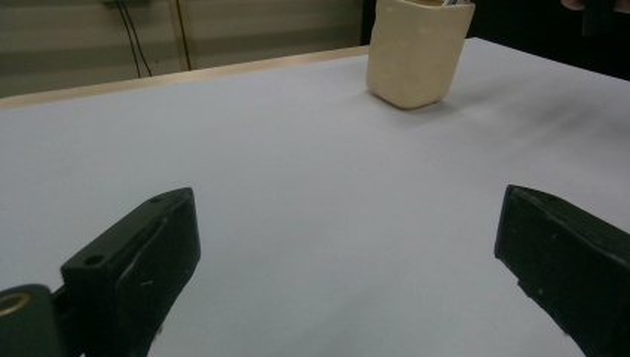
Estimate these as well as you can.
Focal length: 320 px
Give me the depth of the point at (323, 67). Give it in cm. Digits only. 46.6
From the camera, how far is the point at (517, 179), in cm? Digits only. 27.6
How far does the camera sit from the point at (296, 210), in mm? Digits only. 232
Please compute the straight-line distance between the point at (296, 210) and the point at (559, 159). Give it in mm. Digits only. 259
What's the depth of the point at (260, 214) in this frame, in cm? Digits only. 22.6
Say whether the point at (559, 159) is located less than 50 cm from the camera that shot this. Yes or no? yes
